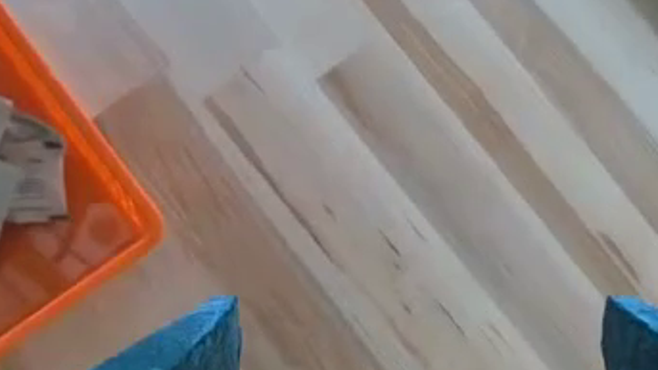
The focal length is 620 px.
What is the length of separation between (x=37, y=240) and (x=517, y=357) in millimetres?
216

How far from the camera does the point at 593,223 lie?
297 millimetres

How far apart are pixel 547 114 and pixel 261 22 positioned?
145mm

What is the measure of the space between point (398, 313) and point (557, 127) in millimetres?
122

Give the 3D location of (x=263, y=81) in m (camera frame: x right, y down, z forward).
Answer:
(-0.029, -0.047, 0.290)

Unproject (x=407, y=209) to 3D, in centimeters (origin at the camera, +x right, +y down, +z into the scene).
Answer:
(3.7, 1.2, 28.7)

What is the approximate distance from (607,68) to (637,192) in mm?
66

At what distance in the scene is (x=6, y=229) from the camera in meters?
0.264

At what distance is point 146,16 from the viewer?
0.948 ft

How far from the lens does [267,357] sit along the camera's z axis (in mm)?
268

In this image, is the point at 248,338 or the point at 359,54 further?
the point at 359,54

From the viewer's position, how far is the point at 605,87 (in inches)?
12.25

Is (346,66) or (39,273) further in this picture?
(346,66)

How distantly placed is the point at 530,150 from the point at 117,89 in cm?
19.3

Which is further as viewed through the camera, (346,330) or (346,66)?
(346,66)

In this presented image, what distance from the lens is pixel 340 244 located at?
28.1cm

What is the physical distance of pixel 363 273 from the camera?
0.917ft

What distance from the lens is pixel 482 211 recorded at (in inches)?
11.48

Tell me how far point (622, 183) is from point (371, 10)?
0.495 ft

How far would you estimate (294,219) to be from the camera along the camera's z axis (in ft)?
0.919

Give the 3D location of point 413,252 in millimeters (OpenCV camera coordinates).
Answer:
(39, 31, 284)
